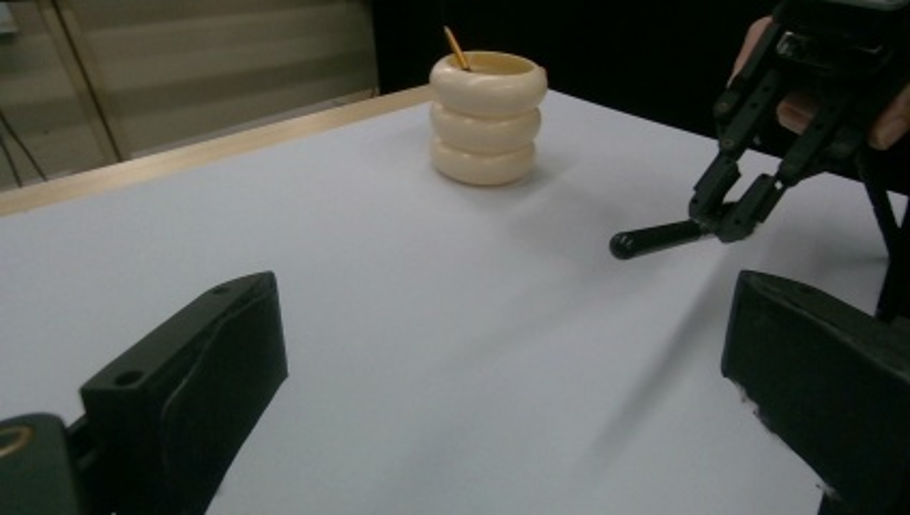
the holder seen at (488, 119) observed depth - 39.1cm
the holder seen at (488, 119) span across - 9.8cm
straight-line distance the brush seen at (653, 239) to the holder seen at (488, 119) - 22.5cm
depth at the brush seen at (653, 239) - 20.3cm
